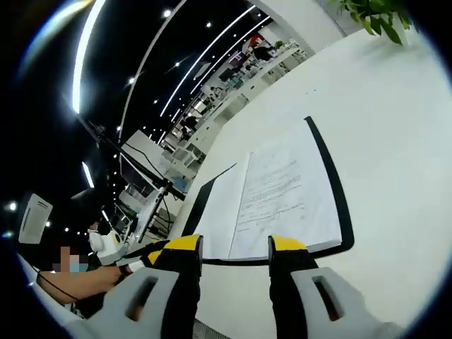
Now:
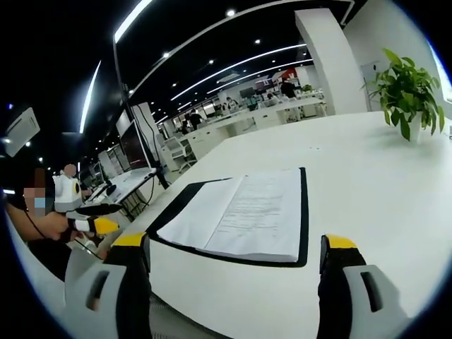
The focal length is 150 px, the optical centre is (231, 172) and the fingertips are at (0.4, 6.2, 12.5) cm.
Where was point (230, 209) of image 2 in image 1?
[245, 199]
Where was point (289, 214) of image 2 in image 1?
[313, 180]
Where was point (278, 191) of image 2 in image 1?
[290, 155]
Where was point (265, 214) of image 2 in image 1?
[284, 191]
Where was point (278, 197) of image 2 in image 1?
[292, 163]
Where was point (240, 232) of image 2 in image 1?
[262, 224]
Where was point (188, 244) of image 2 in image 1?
[212, 256]
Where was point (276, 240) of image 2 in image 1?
[307, 222]
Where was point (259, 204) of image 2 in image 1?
[274, 181]
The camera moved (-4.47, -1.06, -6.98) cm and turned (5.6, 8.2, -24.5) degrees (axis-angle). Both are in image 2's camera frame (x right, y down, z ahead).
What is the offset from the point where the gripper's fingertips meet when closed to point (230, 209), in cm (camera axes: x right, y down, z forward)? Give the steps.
Match in image 1: (245, 199)
Lens distortion: small
Corrected for the turn = (245, 199) rotated by (-5.6, -8.2, 24.5) degrees = (208, 213)
Shift in x = 208 - 230 = -22 px
Pixels from centre = 208 - 231 = -23 px
Depth = (focal length * move right - pixels from centre * move ahead) / shift = (150 * (-4.47) - (-23) * (-6.98)) / (-22) = (-670.5 - 160.54) / (-22) = -831.04 / (-22) = 37.8 cm
Right of the camera: about -0.3 cm
Down from the camera: about 9.5 cm
Offset = (right, down, depth) - fingertips = (-0.3, 9.5, 37.8) - (0.4, 6.2, 12.5) = (-0.7, 3.3, 25.3) cm
If I closed now, would that point be between the fingertips? no
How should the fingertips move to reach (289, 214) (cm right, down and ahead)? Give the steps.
Match in image 1: (313, 180)
Lens distortion: large, but it has little effect on this depth
Corrected for the turn = (313, 180) rotated by (-5.6, -8.2, 24.5) degrees = (276, 221)
Shift in x = 276 - 289 = -13 px
Pixels from centre = 276 - 231 = 45 px
Depth = (focal length * move right - pixels from centre * move ahead) / shift = (150 * (-4.47) - 45 * (-6.98)) / (-13) = (-670.5 - (-314.1)) / (-13) = -356.4 / (-13) = 27.4 cm
Right of the camera: about 11.6 cm
Down from the camera: about 8.3 cm
Offset = (right, down, depth) - fingertips = (11.6, 8.3, 27.4) - (0.4, 6.2, 12.5) = (11.2, 2.1, 14.9) cm
If I closed now, would that point be between the fingertips? no
